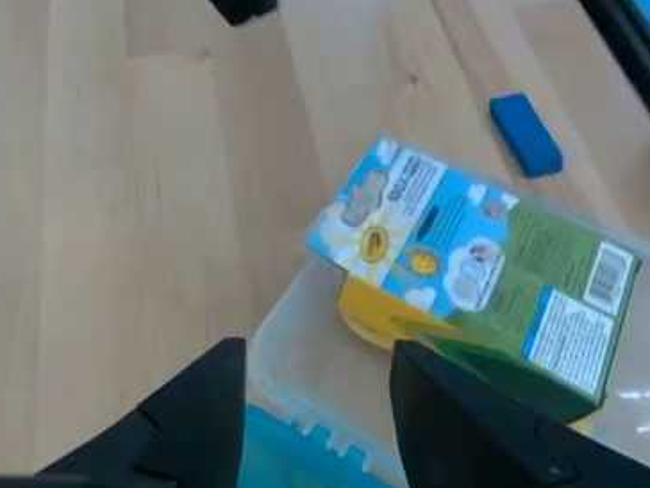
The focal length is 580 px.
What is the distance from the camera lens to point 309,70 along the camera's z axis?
1.104ft

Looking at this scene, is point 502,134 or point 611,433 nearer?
point 611,433

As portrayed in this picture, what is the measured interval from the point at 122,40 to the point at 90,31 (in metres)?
0.022

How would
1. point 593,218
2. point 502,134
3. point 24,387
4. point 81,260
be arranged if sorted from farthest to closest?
point 502,134 → point 593,218 → point 81,260 → point 24,387

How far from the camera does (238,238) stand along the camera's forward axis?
27.4cm

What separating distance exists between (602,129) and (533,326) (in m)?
0.165

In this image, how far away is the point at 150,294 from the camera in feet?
0.837

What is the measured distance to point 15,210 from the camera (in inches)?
10.75

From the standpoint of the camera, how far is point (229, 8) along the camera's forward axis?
0.557 feet

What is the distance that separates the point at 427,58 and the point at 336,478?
246 millimetres

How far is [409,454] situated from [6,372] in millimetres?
204

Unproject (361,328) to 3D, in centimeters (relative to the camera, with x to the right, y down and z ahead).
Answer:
(1.5, 3.5, 24.1)

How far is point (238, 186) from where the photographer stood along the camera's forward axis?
0.953 feet

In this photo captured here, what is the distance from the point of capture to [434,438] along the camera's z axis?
84 millimetres

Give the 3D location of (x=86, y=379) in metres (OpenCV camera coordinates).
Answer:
(-0.101, 0.057, 0.233)

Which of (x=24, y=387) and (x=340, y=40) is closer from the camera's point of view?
(x=24, y=387)

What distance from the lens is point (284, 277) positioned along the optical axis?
26.5 cm

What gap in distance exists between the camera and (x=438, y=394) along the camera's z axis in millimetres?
82

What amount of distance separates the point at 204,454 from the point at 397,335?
172 millimetres

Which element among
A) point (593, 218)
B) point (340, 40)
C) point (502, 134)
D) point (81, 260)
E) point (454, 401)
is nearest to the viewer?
point (454, 401)

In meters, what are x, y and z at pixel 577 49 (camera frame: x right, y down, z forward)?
(0.149, -0.115, 0.362)

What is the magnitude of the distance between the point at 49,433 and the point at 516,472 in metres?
0.211

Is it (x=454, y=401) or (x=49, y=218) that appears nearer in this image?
(x=454, y=401)
